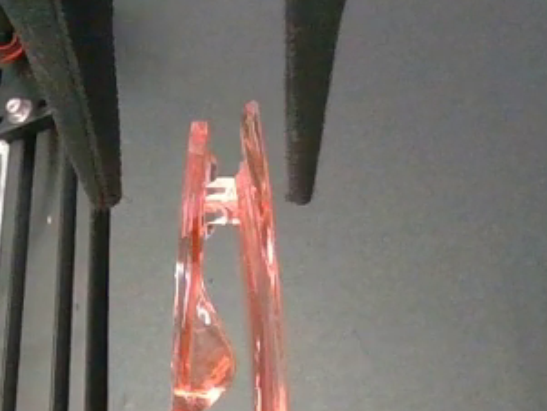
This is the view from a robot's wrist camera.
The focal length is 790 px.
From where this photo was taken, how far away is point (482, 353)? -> Roughly 29.0cm.
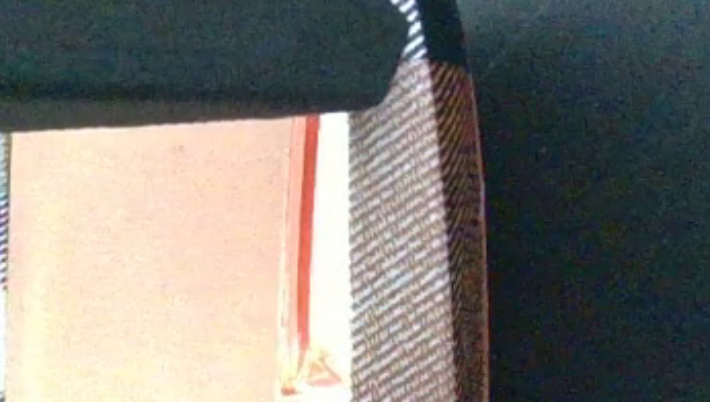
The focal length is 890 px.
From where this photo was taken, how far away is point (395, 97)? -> Roughly 10.1cm.
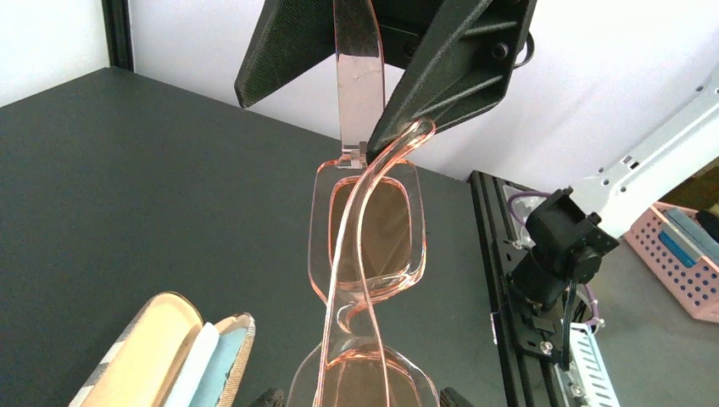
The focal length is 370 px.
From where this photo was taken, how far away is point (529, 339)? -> Roughly 42.9cm.
